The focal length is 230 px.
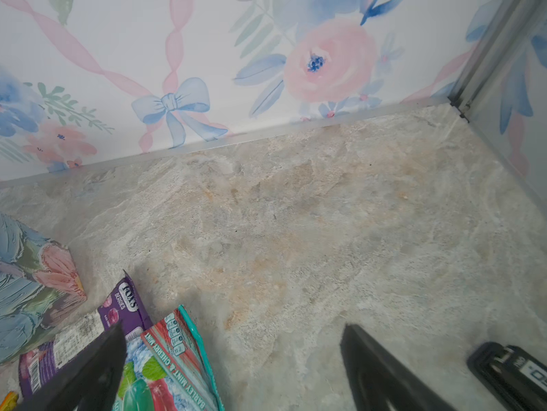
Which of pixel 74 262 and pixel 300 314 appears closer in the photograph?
pixel 300 314

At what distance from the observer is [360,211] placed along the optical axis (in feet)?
1.119

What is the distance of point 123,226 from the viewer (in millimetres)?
349

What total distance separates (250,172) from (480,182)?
1.019ft

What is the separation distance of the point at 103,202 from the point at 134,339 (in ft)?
0.858

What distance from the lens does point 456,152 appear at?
38.1 cm

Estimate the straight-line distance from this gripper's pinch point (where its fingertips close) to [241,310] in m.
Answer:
0.202

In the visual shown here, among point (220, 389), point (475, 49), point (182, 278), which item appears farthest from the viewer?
point (475, 49)

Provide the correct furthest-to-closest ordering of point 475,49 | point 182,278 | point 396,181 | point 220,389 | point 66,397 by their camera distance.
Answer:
point 475,49 > point 396,181 > point 182,278 > point 220,389 > point 66,397

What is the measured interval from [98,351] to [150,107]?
0.417 m

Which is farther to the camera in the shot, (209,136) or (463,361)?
(209,136)

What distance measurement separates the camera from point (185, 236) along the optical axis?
33.4 centimetres

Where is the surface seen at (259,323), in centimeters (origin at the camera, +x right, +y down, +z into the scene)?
(-1.8, 13.0, 27.2)

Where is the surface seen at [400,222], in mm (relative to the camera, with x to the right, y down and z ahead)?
(160, 21, 331)

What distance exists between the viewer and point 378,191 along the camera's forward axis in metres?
0.355

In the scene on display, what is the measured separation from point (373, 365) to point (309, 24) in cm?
39.0

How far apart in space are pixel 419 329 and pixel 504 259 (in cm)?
12.5

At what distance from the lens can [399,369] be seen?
73 mm

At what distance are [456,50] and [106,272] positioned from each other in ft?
2.063

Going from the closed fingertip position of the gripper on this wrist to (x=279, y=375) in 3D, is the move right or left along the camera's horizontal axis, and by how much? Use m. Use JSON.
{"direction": "right", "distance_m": 0.021}

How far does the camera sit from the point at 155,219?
1.156ft

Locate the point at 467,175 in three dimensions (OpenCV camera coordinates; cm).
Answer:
(25.6, -3.8, 36.0)

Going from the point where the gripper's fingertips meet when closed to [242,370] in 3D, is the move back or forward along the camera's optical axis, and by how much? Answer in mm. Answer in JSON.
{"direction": "forward", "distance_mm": 157}

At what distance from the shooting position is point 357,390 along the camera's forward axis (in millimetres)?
90

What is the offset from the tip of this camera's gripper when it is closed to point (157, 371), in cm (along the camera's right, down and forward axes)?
(-9.8, 10.4, 11.9)

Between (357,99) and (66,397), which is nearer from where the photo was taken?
(66,397)

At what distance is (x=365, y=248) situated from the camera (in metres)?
0.315
